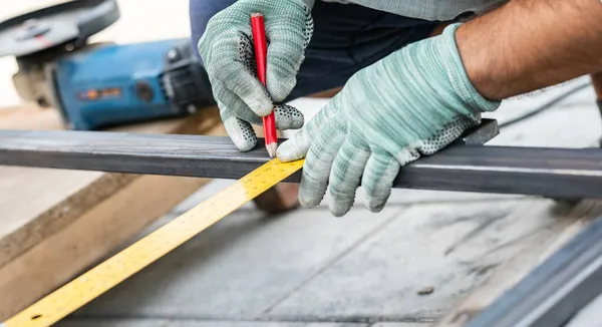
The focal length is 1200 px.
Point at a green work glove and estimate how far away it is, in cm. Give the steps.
Location: (385, 124)
Edges: (299, 191), (462, 64)
Span in pixels = √((462 − 299)² + (191 − 64)²) = 207 px
Real span ≈ 18.0 cm
Depth = focal length × real span / span in pixels = 1200 × 18.0 / 207 = 104.3 cm
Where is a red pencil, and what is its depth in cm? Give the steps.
Location: (262, 77)
Edges: (256, 13), (273, 156)
Span in pixels = √((273 − 256)² + (156 − 13)²) = 144 px
Real span ≈ 13.5 cm
Depth = focal length × real span / span in pixels = 1200 × 13.5 / 144 = 112.5 cm
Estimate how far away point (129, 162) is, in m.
1.20
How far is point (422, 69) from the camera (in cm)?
103.5
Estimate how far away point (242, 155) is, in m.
1.13
